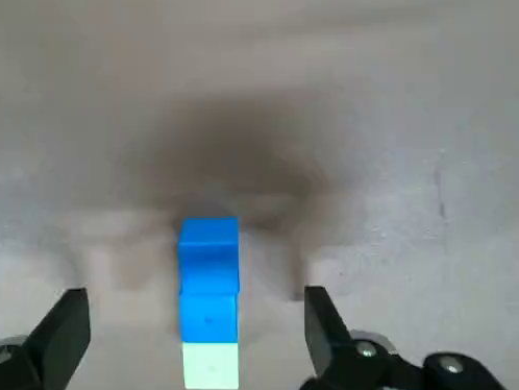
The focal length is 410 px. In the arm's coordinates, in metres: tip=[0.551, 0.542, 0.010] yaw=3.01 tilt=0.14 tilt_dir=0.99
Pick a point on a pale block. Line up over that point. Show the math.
Pale block: at (209, 365)
Where the gripper would land: (200, 292)
Error right in the picture ≈ 0.006 m
Error up in the picture ≈ -0.013 m
Picture right, in the arm's axes = (cos(yaw), sin(yaw)) = (cos(3.01), sin(3.01)) = (-0.991, 0.131)
Picture up, in the arm's axes = (-sin(yaw), cos(yaw)) = (-0.131, -0.991)
Move = error right × picture right + error up × picture up = 0.006 × (-0.991, 0.131) + (-0.013) × (-0.131, -0.991) = (-0.004, 0.014) m
Target = tip + move = (0.551, 0.542) + (-0.004, 0.014) = (0.547, 0.556) m
Distance to move = √((-0.004)² + 0.014²) = 0.015 m
Already lined up (within 0.02 m)? 0.015 < 0.02, so yes
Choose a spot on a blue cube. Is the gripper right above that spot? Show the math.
Blue cube: at (209, 259)
Where the gripper would land: (200, 292)
Error right in the picture ≈ 0.006 m
Error up in the picture ≈ 0.026 m
Picture right, in the arm's axes = (cos(yaw), sin(yaw)) = (cos(3.01), sin(3.01)) = (-0.991, 0.131)
Picture up, in the arm's axes = (-sin(yaw), cos(yaw)) = (-0.131, -0.991)
Move = error right × picture right + error up × picture up = 0.006 × (-0.991, 0.131) + 0.026 × (-0.131, -0.991) = (-0.009, -0.025) m
Target = tip + move = (0.551, 0.542) + (-0.009, -0.025) = (0.542, 0.517) m
Distance to move = √((-0.009)² + (-0.025)²) = 0.027 m
Lined up (within 0.02 m)? 0.027 ≥ 0.02, so no
